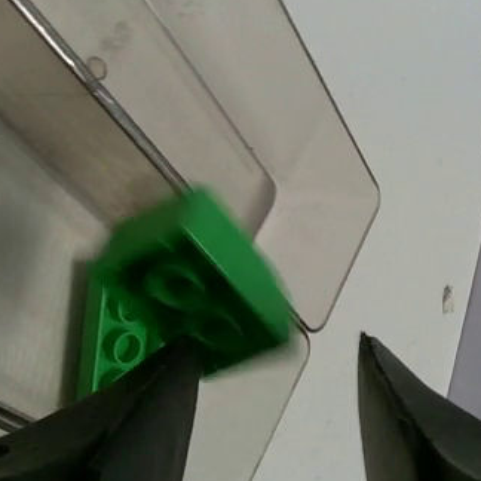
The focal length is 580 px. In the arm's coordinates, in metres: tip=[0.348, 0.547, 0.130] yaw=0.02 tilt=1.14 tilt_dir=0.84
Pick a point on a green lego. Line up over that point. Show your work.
Green lego: at (175, 264)
Where the gripper would land: (44, 304)
Offset right in the image ≈ -0.024 m (measured in the arm's xy plane; from this camera angle, the point appears right of the landing spot)
Offset up in the image ≈ 0.022 m
Image right, in the arm's axes = (cos(yaw), sin(yaw)) = (cos(0.02), sin(0.02)) = (1.000, 0.020)
Image up, in the arm's axes = (-sin(yaw), cos(yaw)) = (-0.020, 1.000)
Move = offset right × image right + offset up × image up = -0.024 × (1.000, 0.020) + 0.022 × (-0.020, 1.000) = (-0.024, 0.022) m
Goal = tip + move = (0.348, 0.547) + (-0.024, 0.022) = (0.324, 0.569) m
Distance to move = √((-0.024)² + 0.022²) = 0.033 m
Lined up to begin with (within 0.02 m)? 0.033 ≥ 0.02, so no
